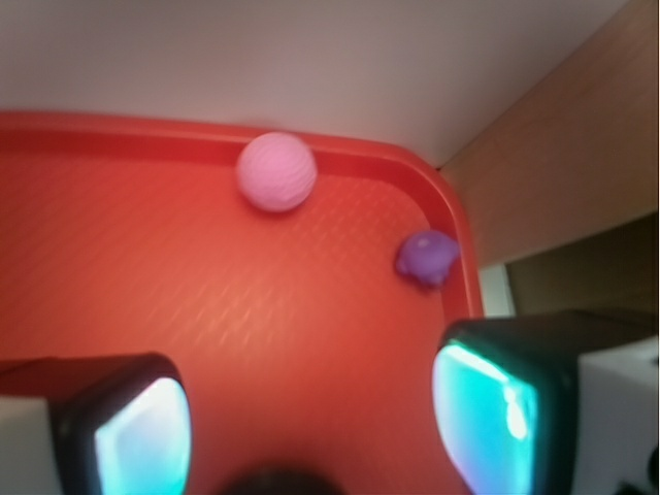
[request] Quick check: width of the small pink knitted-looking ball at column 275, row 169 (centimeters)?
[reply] 4 cm
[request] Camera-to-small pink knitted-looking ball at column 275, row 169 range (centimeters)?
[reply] 17 cm
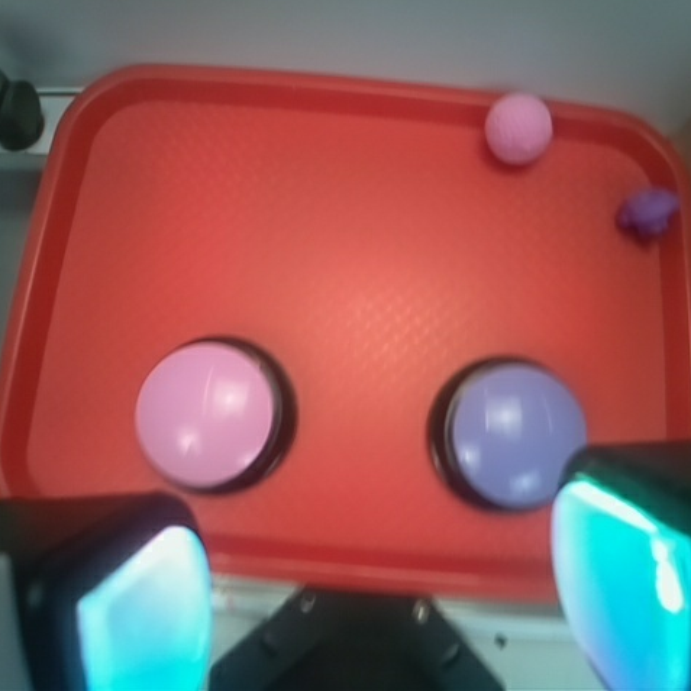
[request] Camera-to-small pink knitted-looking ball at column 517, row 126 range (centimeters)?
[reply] 28 cm
